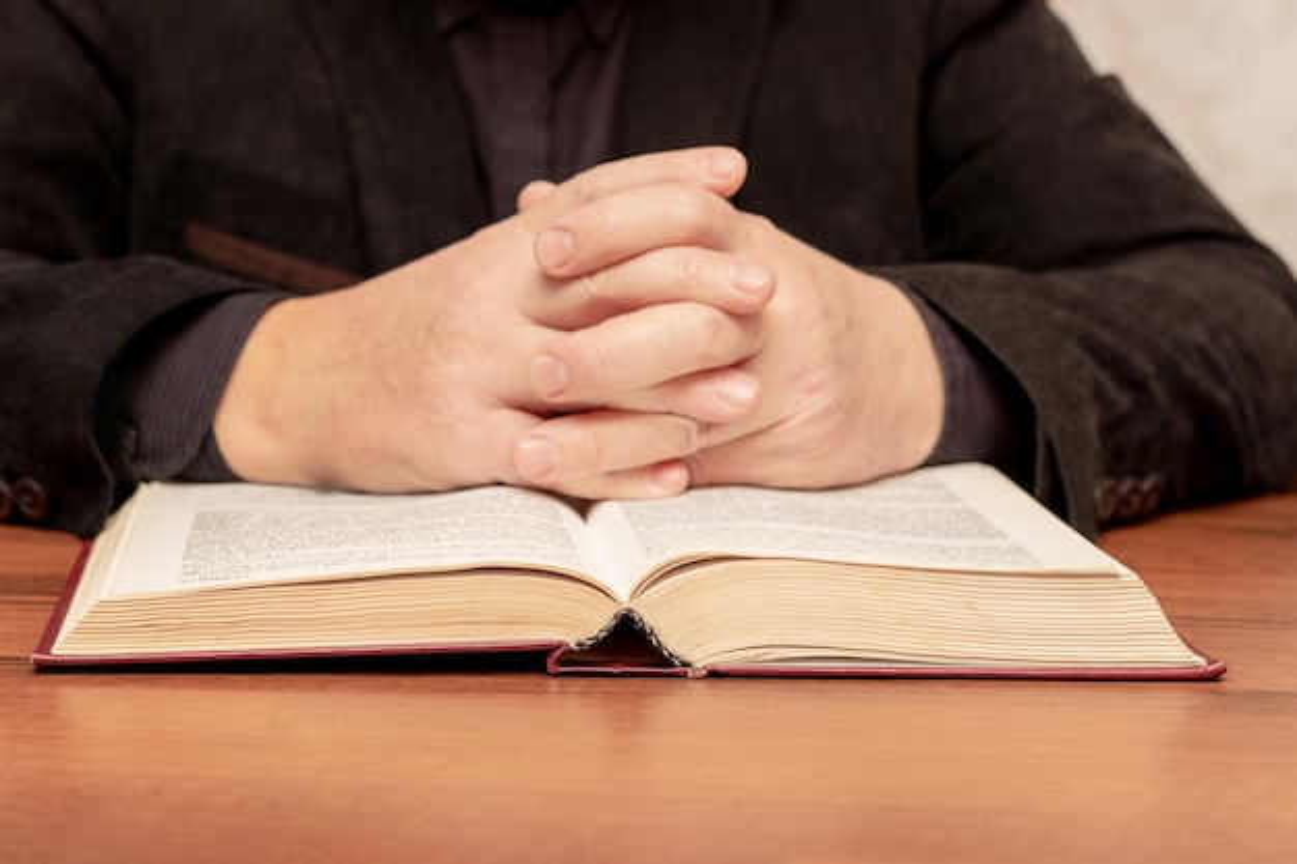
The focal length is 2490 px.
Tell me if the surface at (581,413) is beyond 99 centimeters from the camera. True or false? False.
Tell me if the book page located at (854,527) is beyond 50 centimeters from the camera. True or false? True.
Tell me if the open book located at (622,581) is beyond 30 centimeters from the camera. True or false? True.
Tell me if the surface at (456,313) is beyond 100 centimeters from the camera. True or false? False.
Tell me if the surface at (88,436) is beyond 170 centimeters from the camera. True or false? False.
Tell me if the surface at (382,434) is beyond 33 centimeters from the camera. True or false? True.
